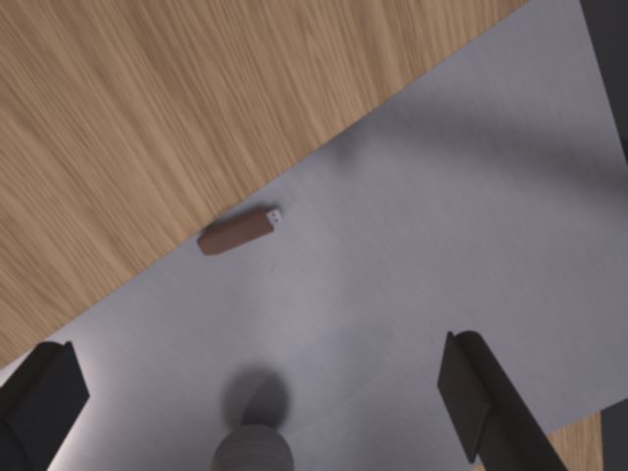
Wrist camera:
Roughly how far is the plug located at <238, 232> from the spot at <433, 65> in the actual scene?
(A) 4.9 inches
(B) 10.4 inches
A
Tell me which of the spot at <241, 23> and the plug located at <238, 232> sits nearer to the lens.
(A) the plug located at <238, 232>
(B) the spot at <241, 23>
B
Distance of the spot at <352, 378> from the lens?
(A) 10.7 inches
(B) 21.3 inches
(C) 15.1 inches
A
